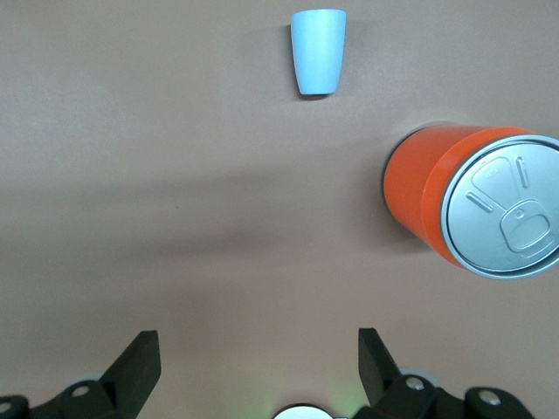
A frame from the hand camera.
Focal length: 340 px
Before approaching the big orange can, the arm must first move 21.9 centimeters to the right and 5.9 centimeters up.
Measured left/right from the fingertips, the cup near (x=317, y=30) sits 6.2 centimeters to the right.
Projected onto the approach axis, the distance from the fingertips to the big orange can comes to 20.5 centimeters.
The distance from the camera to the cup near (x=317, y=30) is 44.9 centimeters.
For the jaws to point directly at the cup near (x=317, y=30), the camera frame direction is up.
